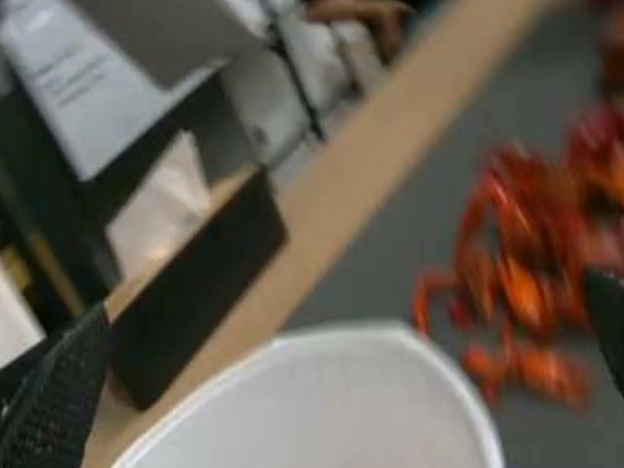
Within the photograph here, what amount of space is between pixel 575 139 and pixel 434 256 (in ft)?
0.344

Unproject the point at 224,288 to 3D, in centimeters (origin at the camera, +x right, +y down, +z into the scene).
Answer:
(-9.0, 4.4, 59.2)

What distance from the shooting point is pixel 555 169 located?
35.3cm

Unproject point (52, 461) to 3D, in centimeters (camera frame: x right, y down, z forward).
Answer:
(-4.0, 2.7, 8.6)

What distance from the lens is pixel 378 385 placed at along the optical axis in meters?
0.256

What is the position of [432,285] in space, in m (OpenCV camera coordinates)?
(0.081, 0.027, 0.382)

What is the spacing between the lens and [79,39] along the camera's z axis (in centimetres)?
228.2

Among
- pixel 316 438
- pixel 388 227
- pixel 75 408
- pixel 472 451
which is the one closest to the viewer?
pixel 75 408

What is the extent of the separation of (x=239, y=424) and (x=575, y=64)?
35.3cm

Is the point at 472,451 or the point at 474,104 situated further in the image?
the point at 474,104

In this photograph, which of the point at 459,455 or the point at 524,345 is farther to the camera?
the point at 524,345

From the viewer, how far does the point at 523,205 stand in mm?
349

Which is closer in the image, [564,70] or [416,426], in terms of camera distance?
[416,426]

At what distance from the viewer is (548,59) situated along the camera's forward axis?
1.652 ft

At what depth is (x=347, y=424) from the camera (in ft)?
0.895

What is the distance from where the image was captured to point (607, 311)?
104 millimetres

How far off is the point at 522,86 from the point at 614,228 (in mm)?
212

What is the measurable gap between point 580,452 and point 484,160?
0.757ft

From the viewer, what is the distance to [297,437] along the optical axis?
11.46 inches

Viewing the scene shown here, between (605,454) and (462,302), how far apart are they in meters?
0.121

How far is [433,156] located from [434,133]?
3.9 cm

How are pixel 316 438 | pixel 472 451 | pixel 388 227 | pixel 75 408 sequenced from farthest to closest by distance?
pixel 388 227, pixel 316 438, pixel 472 451, pixel 75 408

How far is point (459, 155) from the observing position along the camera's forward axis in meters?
0.482
